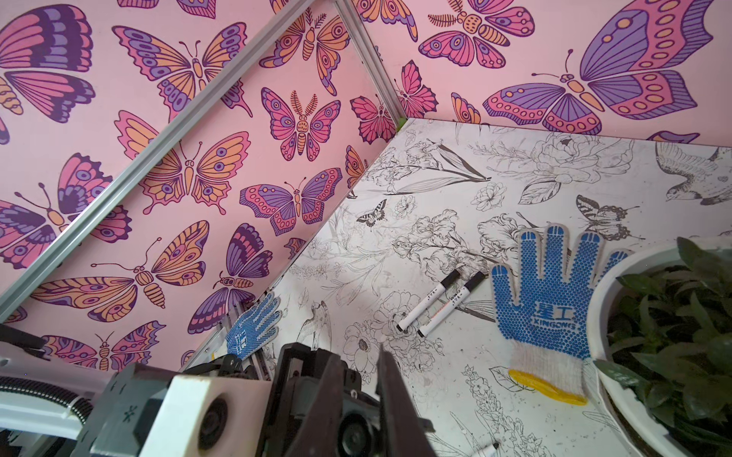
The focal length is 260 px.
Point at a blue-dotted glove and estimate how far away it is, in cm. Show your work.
Position in the image: (252, 332)
Opposite edges: (227, 350), (278, 310)
Apparent size = √((278 − 227)² + (350 − 310)²) = 65 px
Physical size ≈ 16.3 cm
Depth = focal length × physical size / apparent size = 260 × 16.3 / 65 = 65.2 cm
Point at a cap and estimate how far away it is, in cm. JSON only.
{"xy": [453, 275], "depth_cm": 43.4}
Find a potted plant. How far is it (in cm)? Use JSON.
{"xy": [659, 315], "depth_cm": 19.3}
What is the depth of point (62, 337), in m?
0.553
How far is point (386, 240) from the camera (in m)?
0.570
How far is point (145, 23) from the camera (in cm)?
47.1
